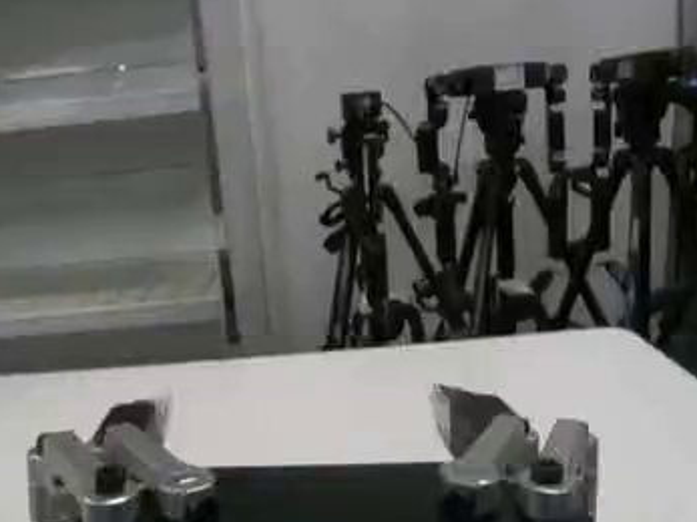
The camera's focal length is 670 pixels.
- Which is the more distant of the spot at pixel <221, 406> and the spot at pixel <125, 217>?
- The spot at pixel <125, 217> is further.
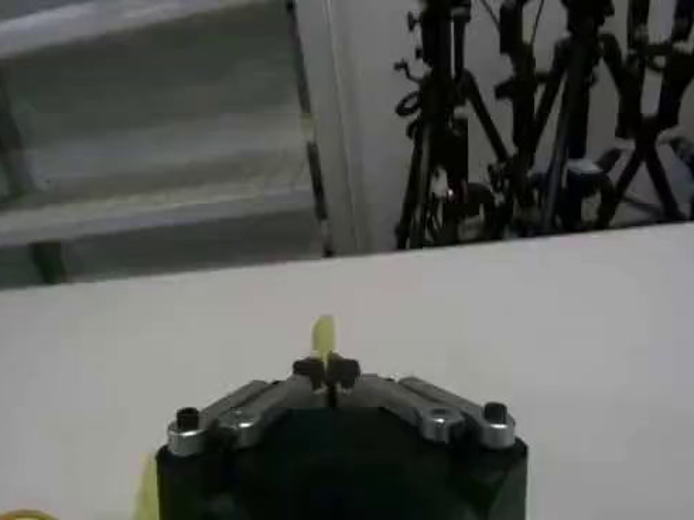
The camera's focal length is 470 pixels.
- Which is the more distant of the spot at pixel <34, 71> and the spot at pixel <539, 431>?
- The spot at pixel <34, 71> is further.
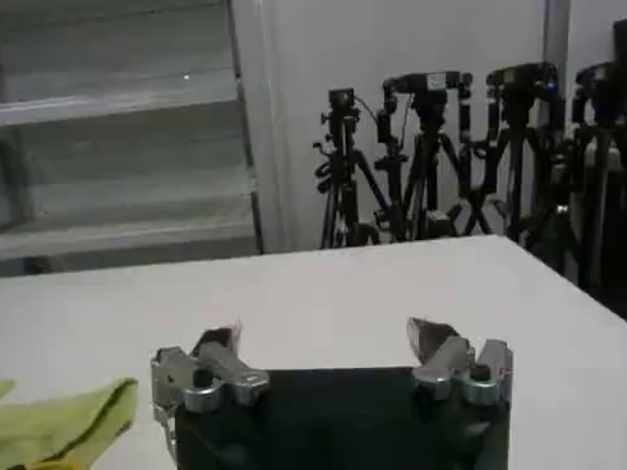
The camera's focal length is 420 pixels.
- Which is the more distant of the spot at pixel <496, 194> and the spot at pixel <155, 443>?
- The spot at pixel <496, 194> is further.
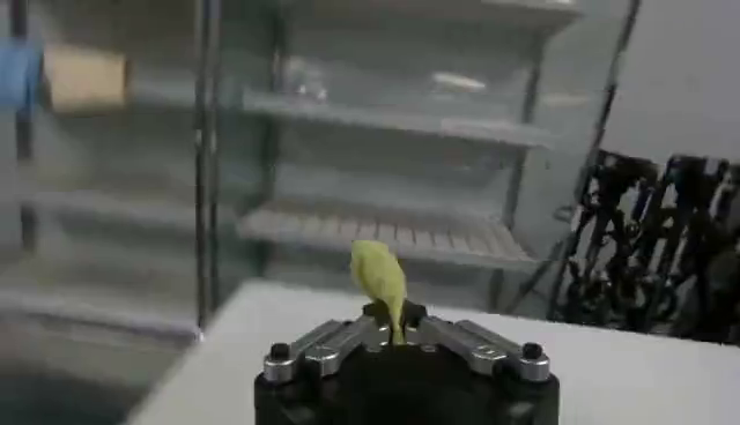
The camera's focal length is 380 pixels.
- Which is the more distant of the spot at pixel <268, 296> and the spot at pixel <627, 102>?
- The spot at pixel <627, 102> is further.
